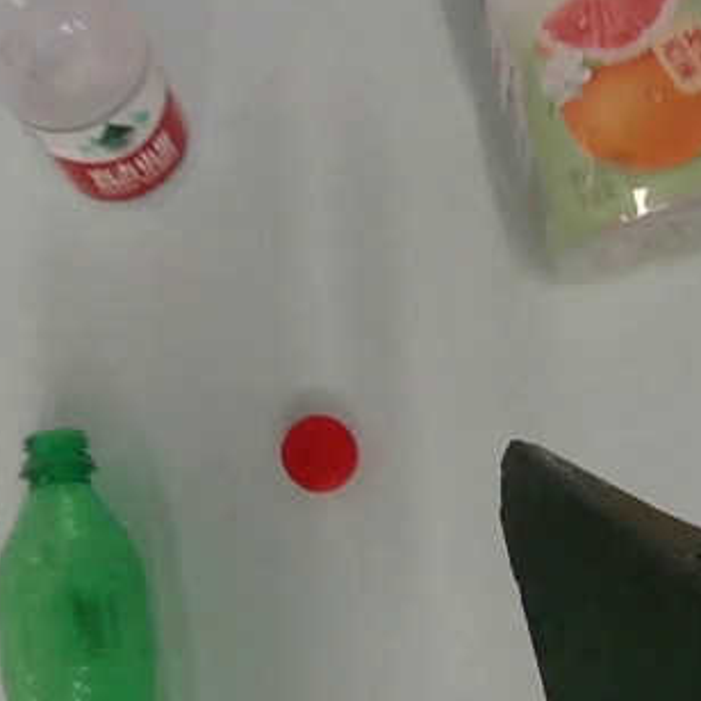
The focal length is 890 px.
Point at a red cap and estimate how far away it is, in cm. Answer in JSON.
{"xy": [319, 449], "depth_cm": 37.0}
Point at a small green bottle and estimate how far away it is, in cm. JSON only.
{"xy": [71, 608], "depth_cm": 34.3}
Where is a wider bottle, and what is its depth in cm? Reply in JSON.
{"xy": [62, 51], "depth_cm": 31.0}
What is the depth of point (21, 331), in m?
0.423
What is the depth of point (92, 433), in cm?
40.4
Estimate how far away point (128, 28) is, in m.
0.331
